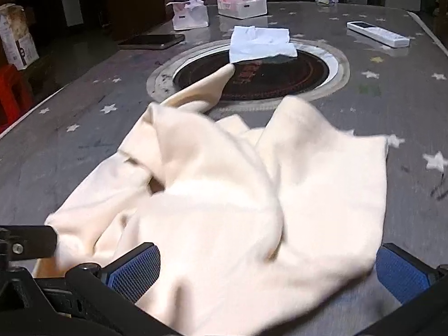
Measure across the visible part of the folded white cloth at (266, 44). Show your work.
Real span ≈ 11.6 cm
Opposite edges: (230, 44), (294, 44)
Span in the image = 294 − 230 = 64 px
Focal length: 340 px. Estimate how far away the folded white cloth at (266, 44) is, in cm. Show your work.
Distance = focal length × real span / span in the image = 340 × 11.6 / 64 = 61.6 cm
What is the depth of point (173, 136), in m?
0.25
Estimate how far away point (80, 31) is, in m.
4.15
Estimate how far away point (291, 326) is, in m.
0.17
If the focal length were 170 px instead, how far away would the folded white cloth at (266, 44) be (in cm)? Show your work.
Distance = focal length × real span / span in the image = 170 × 11.6 / 64 = 30.8 cm
